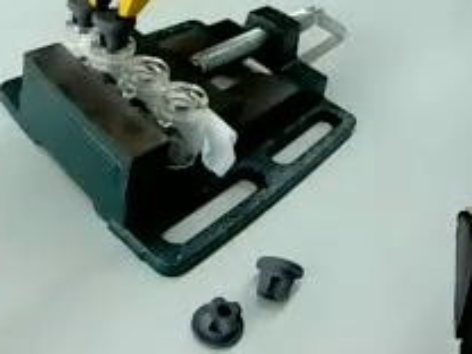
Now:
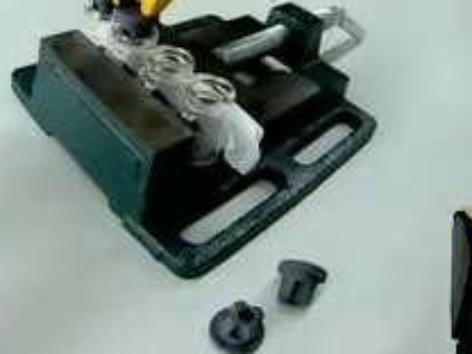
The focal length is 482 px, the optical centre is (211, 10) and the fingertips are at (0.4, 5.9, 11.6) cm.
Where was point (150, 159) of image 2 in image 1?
[129, 166]
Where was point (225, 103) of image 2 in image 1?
[199, 109]
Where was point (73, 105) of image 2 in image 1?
[57, 115]
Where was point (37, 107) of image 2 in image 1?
[25, 118]
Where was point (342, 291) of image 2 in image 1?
[322, 286]
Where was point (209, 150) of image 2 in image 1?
[187, 154]
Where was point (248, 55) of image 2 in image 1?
[225, 60]
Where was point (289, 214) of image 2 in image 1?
[268, 212]
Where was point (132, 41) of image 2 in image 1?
[110, 53]
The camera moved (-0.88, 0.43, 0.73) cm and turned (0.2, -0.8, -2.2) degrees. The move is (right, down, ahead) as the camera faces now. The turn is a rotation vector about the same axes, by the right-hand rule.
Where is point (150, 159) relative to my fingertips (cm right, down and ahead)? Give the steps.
Match in image 1: (129, 166)
Lens distortion: too large to triangulate
Depth ≈ 15.5 cm
Right of the camera ≈ -2.0 cm
Down from the camera ≈ 5.0 cm
From the fingertips = (right, down, depth) − fingertips = (-2.0, 5.0, 15.5) − (0.4, 5.9, 11.6) = (-2.4, -0.9, 3.9) cm
If I closed now, would that point be between the fingertips? no
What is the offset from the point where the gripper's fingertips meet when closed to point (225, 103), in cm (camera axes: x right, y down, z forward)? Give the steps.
Match in image 1: (199, 109)
Lens distortion: small
With the camera's turn undone = (199, 109) rotated by (-0.2, 0.8, 2.2) degrees = (202, 110)
Parallax in x = 202 − 225 = -23 px
Pixels from centre = 202 − 211 = -9 px
Depth = (focal length × move right − pixels from centre × move ahead) / parallax = (482 × (-0.88) − (-9) × 0.73) / (-23) = (-424.16 − (-6.57)) / (-23) = -417.59 / (-23) = 18.2 cm
Right of the camera = (x − centre x) × depth / focal length = (225 − 211) × 18.2 / 482 = 0.5 cm
Down from the camera = (y − centre y) × depth / focal length = (103 − 10) × 18.2 / 482 = 3.5 cm
From the fingertips = (right, down, depth) − fingertips = (0.5, 3.5, 18.2) − (0.4, 5.9, 11.6) = (0.1, -2.4, 6.6) cm
If I closed now, would that point be between the fingertips? no
